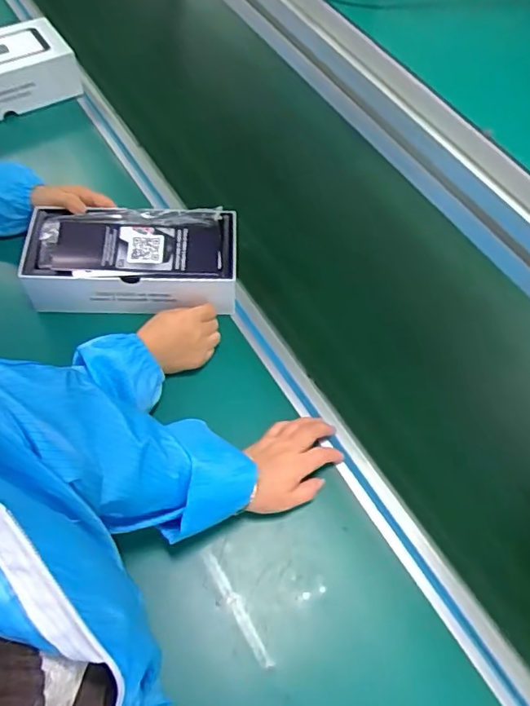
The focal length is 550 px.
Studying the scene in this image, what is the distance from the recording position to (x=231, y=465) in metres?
0.55

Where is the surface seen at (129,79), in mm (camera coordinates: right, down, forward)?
(-332, -670, 1345)

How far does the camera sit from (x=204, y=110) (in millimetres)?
1282

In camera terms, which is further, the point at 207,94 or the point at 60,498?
the point at 207,94

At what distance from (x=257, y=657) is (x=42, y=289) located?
48.0cm

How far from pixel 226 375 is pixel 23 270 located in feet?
0.90

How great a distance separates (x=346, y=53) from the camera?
373mm

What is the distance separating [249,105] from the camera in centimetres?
118.0

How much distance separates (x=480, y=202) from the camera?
331 mm

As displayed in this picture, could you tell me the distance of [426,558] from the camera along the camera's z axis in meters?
0.61

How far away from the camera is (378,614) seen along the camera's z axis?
57.2 cm

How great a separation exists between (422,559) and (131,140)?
0.81 m

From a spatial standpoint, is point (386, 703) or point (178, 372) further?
point (178, 372)

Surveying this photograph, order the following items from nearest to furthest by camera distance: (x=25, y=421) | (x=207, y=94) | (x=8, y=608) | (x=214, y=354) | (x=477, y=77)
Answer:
(x=8, y=608) < (x=25, y=421) < (x=477, y=77) < (x=214, y=354) < (x=207, y=94)

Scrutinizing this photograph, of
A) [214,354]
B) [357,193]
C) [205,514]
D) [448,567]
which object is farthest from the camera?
[357,193]

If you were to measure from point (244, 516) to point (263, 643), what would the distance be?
12.4 cm

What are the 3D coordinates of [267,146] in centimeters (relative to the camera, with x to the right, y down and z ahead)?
(0.6, -46.1, 122.6)

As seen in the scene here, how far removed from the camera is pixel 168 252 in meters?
0.68

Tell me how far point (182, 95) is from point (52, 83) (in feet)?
1.64

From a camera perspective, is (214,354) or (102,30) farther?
(102,30)

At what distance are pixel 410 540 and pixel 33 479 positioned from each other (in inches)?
17.40

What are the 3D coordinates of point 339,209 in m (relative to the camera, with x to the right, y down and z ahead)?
(0.151, -0.291, 1.111)

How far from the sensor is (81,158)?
3.074 ft
